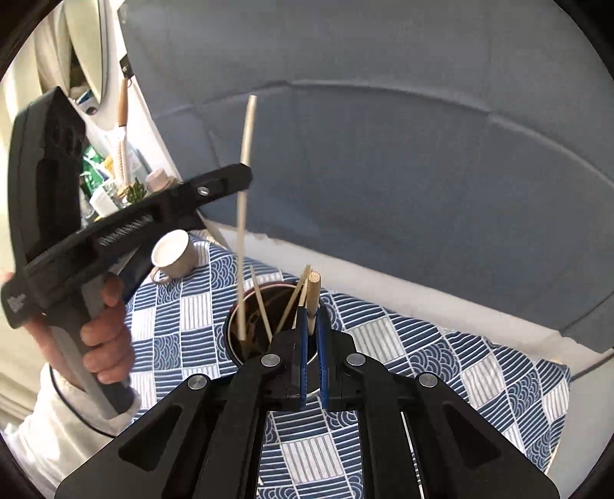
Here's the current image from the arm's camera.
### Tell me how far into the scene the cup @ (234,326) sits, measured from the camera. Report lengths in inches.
The camera sees the cup @ (234,326) at a depth of 9.0in.

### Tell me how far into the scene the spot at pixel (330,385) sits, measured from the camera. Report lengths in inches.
The camera sees the spot at pixel (330,385) at a depth of 2.8in.

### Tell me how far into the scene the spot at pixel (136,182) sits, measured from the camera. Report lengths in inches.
The camera sees the spot at pixel (136,182) at a depth of 18.2in.

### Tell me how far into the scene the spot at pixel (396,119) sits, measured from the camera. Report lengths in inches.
The camera sees the spot at pixel (396,119) at a depth of 7.7in.

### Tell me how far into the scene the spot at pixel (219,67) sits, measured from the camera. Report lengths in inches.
The camera sees the spot at pixel (219,67) at a depth of 8.9in.

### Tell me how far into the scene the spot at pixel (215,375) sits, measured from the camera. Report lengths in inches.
The camera sees the spot at pixel (215,375) at a depth of 13.3in.

